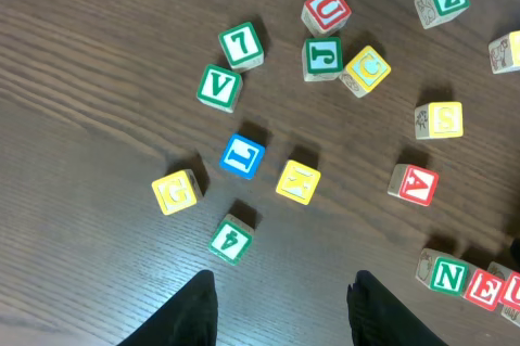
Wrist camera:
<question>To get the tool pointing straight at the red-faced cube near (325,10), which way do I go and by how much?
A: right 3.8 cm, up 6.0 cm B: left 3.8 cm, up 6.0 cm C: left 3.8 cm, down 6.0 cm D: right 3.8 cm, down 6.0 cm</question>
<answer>A: right 3.8 cm, up 6.0 cm</answer>
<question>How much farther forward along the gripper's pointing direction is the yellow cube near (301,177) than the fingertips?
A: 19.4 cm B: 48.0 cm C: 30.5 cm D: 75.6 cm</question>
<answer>A: 19.4 cm</answer>
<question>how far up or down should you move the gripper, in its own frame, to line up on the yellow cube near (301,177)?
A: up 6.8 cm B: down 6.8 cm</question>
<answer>B: down 6.8 cm</answer>
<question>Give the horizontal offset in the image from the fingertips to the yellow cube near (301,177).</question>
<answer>right 1.8 cm</answer>
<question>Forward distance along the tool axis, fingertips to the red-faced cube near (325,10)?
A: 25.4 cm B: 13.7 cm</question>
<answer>A: 25.4 cm</answer>
